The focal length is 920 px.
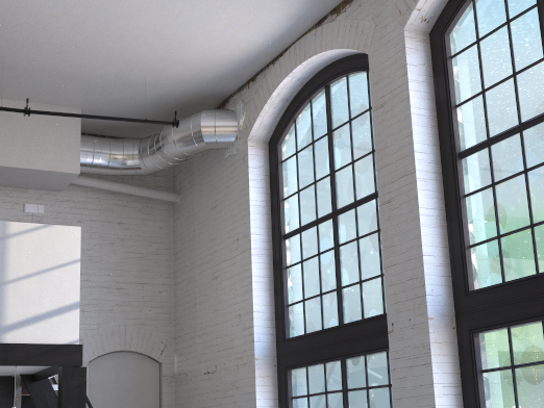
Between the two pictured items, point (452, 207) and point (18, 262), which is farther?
point (18, 262)

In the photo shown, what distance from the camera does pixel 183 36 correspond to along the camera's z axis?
30.3ft

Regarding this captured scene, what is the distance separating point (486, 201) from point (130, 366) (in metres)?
5.92

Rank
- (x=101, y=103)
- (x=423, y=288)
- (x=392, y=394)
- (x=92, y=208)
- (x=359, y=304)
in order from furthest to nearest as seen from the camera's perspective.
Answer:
(x=92, y=208), (x=101, y=103), (x=359, y=304), (x=392, y=394), (x=423, y=288)

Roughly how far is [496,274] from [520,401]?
935mm

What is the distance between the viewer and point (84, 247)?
11489 millimetres

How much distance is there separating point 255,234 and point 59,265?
2.33 meters

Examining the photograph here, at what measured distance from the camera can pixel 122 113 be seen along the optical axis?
11245 mm

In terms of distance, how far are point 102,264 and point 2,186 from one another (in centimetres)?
154

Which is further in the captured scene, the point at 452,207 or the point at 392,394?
the point at 392,394

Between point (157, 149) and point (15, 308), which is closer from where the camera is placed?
point (15, 308)

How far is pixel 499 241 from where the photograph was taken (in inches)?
269

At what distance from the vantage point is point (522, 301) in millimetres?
6498

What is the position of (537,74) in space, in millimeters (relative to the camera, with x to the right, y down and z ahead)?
(1909, -934, 6641)

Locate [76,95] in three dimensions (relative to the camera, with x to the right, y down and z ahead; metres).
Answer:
(-2.25, -1.25, 10.61)

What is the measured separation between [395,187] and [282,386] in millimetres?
2989

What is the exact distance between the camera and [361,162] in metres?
8.69

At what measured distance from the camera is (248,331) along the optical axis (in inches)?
387

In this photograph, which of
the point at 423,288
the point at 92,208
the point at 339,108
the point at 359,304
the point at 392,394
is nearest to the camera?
the point at 423,288

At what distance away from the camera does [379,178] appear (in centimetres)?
779

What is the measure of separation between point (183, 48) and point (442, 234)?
3.64m

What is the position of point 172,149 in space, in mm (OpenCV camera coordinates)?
(-1160, -638, 10755)

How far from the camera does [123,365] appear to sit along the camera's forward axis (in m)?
11.4
